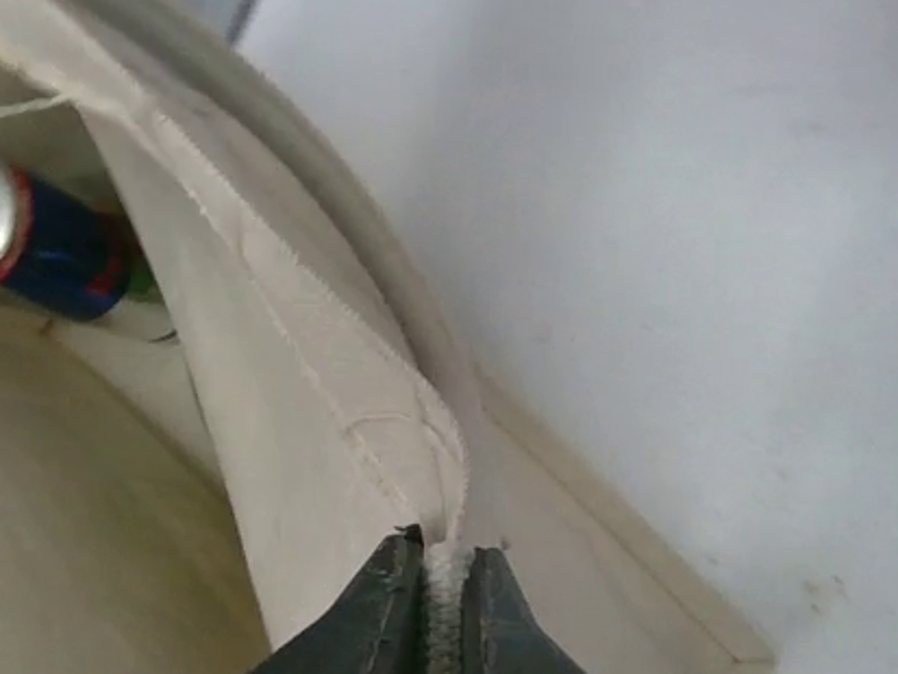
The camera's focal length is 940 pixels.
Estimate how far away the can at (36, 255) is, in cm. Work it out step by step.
Actual size ≈ 4.1 cm
Edges: (25, 299), (54, 187)
Size in the image = √((54 − 25)² + (299 − 187)²) = 116 px
Depth = focal length × actual size ÷ size in the image = 940 × 4.1 ÷ 116 = 33.2 cm
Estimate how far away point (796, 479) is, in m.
0.366
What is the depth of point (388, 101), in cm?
43.7
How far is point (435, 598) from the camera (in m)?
0.132
